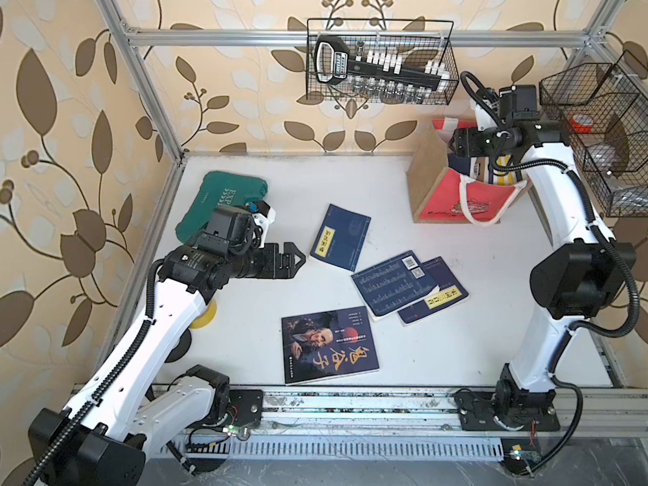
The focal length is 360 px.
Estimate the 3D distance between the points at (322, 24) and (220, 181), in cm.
52.6
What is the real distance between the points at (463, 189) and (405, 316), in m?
0.33
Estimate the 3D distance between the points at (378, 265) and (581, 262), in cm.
51.8
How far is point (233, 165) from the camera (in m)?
1.21
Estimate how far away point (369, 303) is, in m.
0.87
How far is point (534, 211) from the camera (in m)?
1.08
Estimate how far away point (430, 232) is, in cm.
102.7
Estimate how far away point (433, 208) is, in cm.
98.0
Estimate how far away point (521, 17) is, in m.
0.90
